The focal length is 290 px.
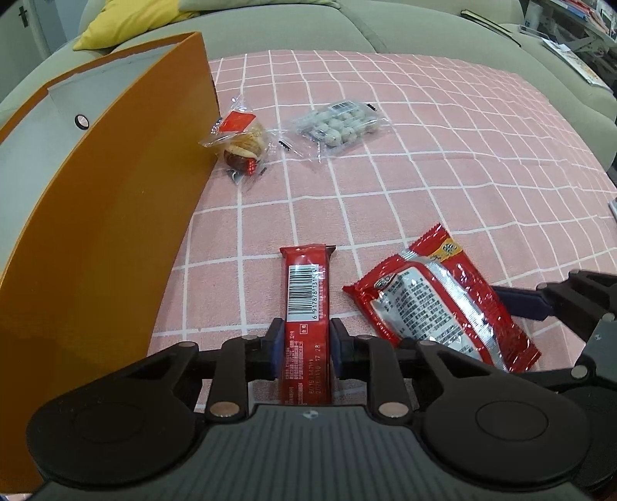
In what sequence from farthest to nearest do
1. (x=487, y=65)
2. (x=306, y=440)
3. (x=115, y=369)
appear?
(x=487, y=65), (x=115, y=369), (x=306, y=440)

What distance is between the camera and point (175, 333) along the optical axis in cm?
16.5

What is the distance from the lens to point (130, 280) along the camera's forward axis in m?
0.138

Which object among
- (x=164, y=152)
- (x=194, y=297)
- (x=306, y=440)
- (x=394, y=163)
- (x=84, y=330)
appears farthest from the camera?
(x=394, y=163)

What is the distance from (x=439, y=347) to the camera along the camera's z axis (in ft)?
0.299

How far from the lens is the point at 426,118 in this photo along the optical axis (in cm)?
28.1

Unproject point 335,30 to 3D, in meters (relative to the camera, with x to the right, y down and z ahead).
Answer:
(0.055, -0.484, 0.469)

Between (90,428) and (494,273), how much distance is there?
0.240 metres

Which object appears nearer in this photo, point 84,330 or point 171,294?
point 84,330

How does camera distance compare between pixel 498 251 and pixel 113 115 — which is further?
pixel 498 251

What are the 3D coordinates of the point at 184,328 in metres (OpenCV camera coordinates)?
(-0.080, 0.045, 0.167)

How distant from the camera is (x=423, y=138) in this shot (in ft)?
0.856

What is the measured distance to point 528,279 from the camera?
0.182 m

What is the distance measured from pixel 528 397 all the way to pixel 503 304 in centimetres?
12.3

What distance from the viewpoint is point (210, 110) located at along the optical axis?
0.204m

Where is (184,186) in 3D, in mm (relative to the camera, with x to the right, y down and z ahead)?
(-90, -52, 190)

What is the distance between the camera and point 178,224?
0.189m

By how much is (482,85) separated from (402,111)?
235 mm

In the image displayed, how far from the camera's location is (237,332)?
167 mm

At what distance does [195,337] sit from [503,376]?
0.534 feet

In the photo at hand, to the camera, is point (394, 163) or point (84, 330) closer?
point (84, 330)

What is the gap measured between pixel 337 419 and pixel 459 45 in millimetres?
774

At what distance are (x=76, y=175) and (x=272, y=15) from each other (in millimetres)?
676
